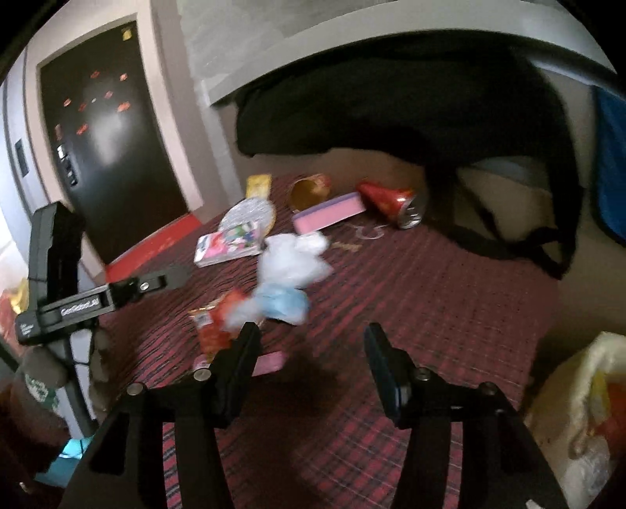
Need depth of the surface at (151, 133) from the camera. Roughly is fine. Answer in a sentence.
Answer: From the viewpoint of this photo, the surface at (151, 133) is 1507 millimetres away.
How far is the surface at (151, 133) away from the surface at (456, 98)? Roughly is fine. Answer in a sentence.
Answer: In the real scene, the surface at (151, 133) and the surface at (456, 98) are separated by 2242 millimetres, point to point.
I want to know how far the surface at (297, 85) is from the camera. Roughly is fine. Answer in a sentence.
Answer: The range from the camera to the surface at (297, 85) is 356 millimetres.
